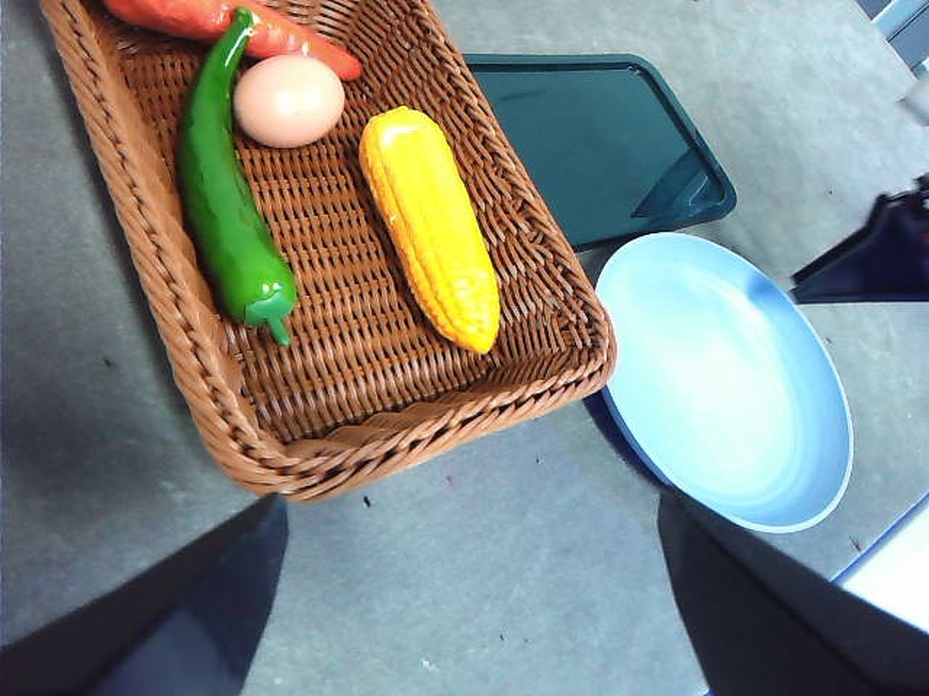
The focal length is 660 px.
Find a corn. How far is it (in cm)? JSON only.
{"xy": [431, 226], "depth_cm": 32.1}
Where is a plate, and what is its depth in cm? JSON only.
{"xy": [726, 383], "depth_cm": 43.8}
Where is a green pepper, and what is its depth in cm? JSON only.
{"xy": [222, 196], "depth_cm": 29.2}
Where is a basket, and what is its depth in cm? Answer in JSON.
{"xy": [161, 311], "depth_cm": 23.4}
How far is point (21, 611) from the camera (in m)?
0.230
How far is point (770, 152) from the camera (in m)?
0.614
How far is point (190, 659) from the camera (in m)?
0.089
